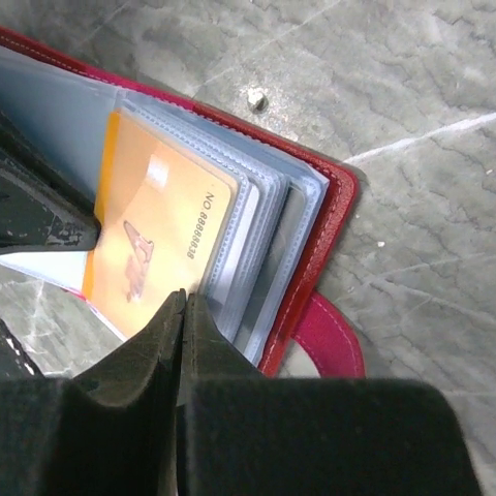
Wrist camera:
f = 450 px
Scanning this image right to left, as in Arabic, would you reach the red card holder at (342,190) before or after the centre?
Before.
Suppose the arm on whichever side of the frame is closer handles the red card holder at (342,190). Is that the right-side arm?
Yes.
